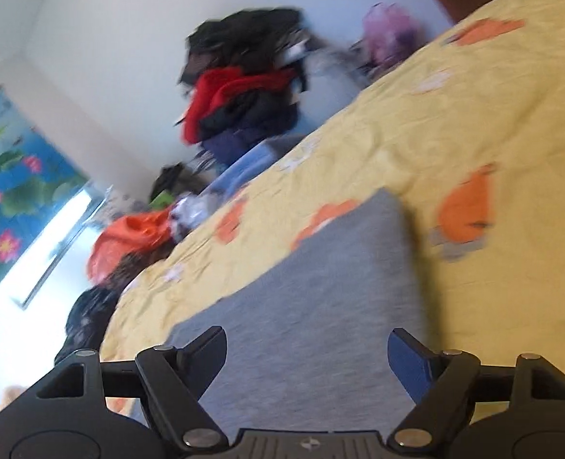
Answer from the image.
Guess how far the yellow bedspread at (x=555, y=143) is from the lens.
a: 0.3 feet
b: 0.4 feet
c: 0.2 feet
d: 0.7 feet
d
Depth reading at the grey knit garment at (x=313, y=312)?
a: 4.7 feet
b: 1.0 feet
c: 2.8 feet
d: 1.7 feet
b
distance camera the surface at (x=84, y=58)
a: 8.0 feet
b: 4.3 feet
a
Would you say the surface at (x=247, y=88) is behind the surface at (x=92, y=48), depth-wise, from the camera's view?
a: No
b: Yes
a
please estimate depth for the surface at (x=127, y=264)
a: 3.4 feet
b: 2.0 feet
a
The surface at (x=437, y=30) is less than 3 feet from camera, true?
a: No
b: Yes
a
The grey knit garment at (x=313, y=312) is how far from the yellow bedspread at (x=555, y=143)?
a: 0.4 feet
b: 0.2 feet
c: 0.8 feet
c
